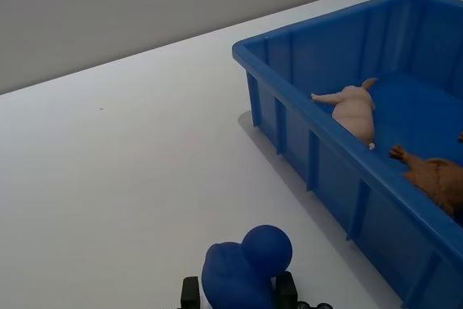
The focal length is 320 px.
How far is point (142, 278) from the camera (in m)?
0.195
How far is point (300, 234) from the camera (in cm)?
20.3
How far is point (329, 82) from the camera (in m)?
0.296
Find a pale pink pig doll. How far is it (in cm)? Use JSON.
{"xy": [353, 104], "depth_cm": 23.2}
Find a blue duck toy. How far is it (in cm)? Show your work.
Position in the image: (239, 271)
Edge pixels: (204, 264), (270, 280)
Apparent size = √((270 - 204)² + (280 - 264)²) = 68 px
True size ≈ 3.5 cm
Distance from the camera = focal length × true size / apparent size = 320 × 3.5 / 68 = 16.5 cm
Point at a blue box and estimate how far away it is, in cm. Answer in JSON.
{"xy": [413, 40], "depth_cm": 28.6}
